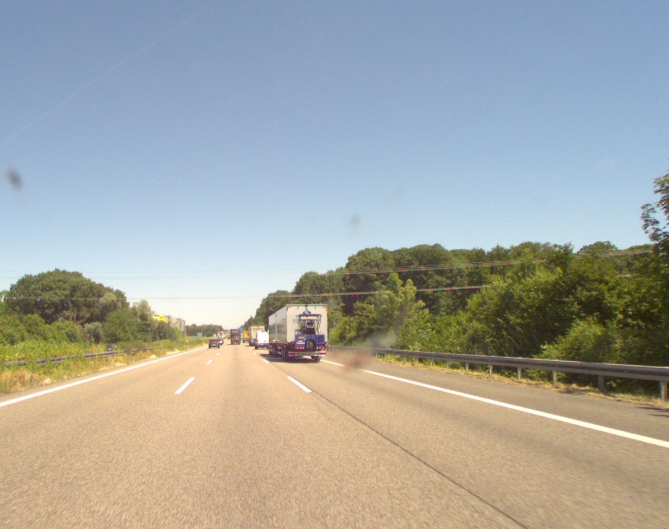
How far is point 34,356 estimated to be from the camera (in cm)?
1878

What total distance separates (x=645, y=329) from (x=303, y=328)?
16.9 m

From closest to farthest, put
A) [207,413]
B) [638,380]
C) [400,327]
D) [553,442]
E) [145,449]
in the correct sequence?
[145,449]
[553,442]
[207,413]
[638,380]
[400,327]

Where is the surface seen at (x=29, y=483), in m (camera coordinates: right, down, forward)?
(-3.20, 2.25, 4.81)

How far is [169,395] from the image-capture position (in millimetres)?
13368

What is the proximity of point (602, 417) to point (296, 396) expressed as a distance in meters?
6.51

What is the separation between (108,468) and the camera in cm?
557

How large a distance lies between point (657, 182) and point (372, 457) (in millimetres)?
15054

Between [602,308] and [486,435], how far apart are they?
14182 millimetres

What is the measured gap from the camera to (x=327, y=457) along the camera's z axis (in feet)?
21.1

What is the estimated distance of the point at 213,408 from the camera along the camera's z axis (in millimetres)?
10844

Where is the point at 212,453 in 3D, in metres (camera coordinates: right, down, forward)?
(-1.60, 2.44, 6.49)

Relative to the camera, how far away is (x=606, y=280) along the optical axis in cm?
2109

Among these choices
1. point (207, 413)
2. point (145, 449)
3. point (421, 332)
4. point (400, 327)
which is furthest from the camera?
point (400, 327)

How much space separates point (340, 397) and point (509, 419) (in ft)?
13.8

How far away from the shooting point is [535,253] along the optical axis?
25.3 m

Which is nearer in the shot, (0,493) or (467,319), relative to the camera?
(0,493)

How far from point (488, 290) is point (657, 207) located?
10.6 m

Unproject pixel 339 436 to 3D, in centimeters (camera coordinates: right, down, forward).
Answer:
(4, 259, 792)

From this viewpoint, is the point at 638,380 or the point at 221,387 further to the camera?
the point at 638,380

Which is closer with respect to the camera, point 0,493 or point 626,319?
point 0,493

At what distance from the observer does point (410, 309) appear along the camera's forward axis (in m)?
46.0

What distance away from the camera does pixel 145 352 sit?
42.7 metres
